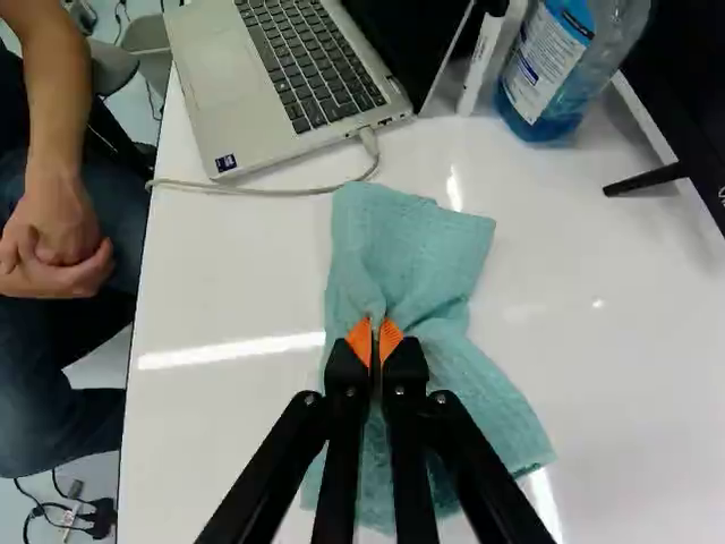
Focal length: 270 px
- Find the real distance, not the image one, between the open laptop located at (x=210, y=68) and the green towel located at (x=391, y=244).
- They're about 0.31 meters apart.
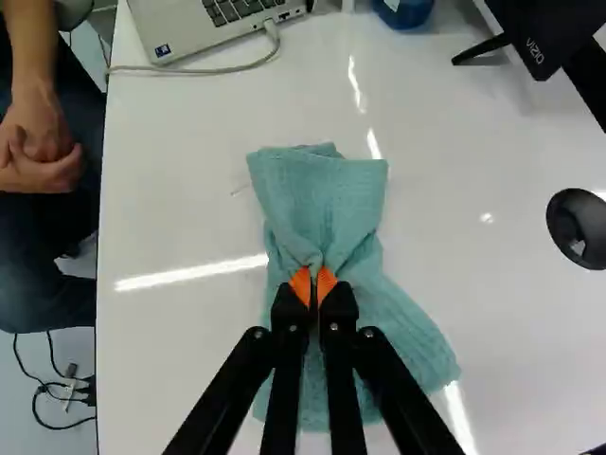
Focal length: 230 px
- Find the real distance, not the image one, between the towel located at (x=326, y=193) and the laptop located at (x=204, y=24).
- They're about 0.30 meters apart.
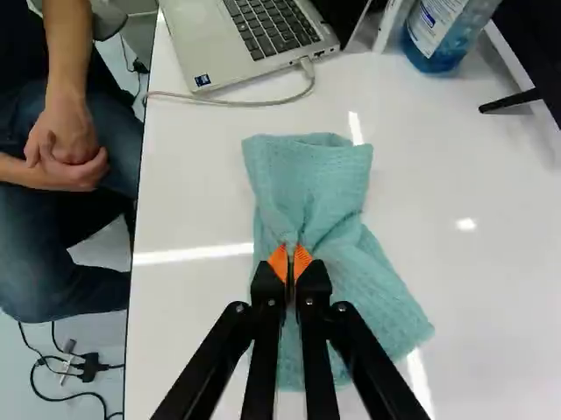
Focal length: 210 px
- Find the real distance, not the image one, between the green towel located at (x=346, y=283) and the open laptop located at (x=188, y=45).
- They're about 0.38 meters apart.
